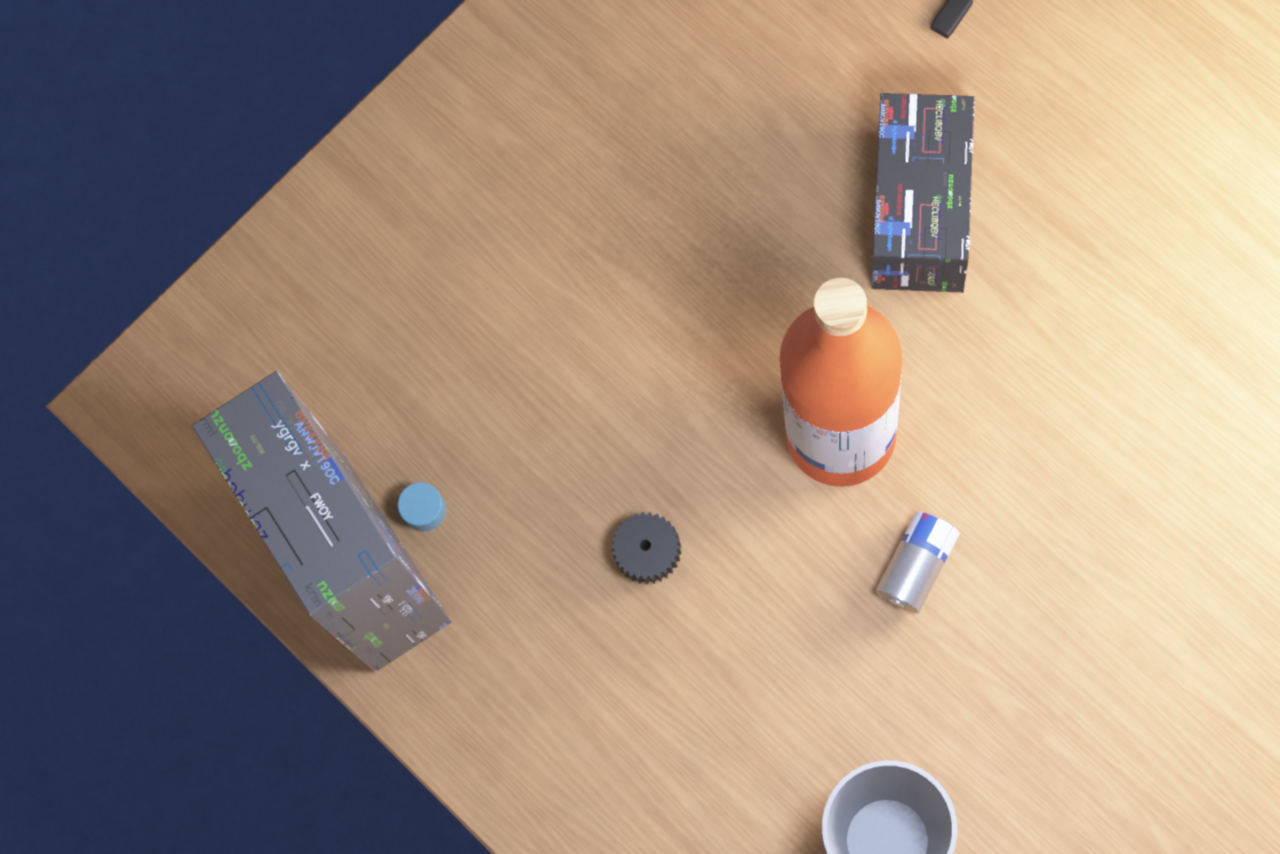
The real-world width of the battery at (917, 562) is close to three centimetres.
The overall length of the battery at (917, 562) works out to seven centimetres.
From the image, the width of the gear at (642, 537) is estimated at five centimetres.
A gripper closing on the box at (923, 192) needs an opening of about six centimetres.
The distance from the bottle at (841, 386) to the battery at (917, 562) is twenty centimetres.
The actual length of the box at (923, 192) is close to thirteen centimetres.
